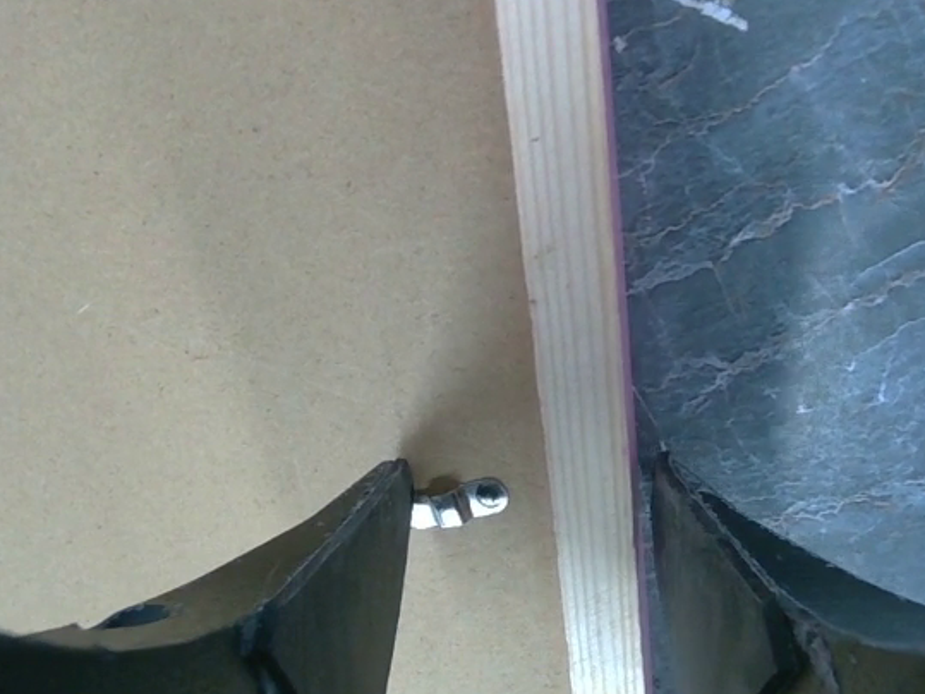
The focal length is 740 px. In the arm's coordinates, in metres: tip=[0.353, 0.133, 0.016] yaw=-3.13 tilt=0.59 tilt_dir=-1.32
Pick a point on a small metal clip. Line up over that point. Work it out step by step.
Small metal clip: at (443, 511)
Going straight down, the gripper lands at: (536, 463)
Error right in the picture ≈ -0.019 m
Error up in the picture ≈ -0.011 m
Picture right, in the arm's axes = (cos(yaw), sin(yaw)) = (cos(-3.13), sin(-3.13)) = (-1.000, -0.012)
Picture up, in the arm's axes = (-sin(yaw), cos(yaw)) = (0.012, -1.000)
Move = error right × picture right + error up × picture up = -0.019 × (-1.000, -0.012) + (-0.011) × (0.012, -1.000) = (0.019, 0.011) m
Goal = tip + move = (0.353, 0.133) + (0.019, 0.011) = (0.372, 0.144) m
Distance to move = √(0.019² + 0.011²) = 0.022 m
Already lined up (within 0.02 m)? 0.022 ≥ 0.02, so no
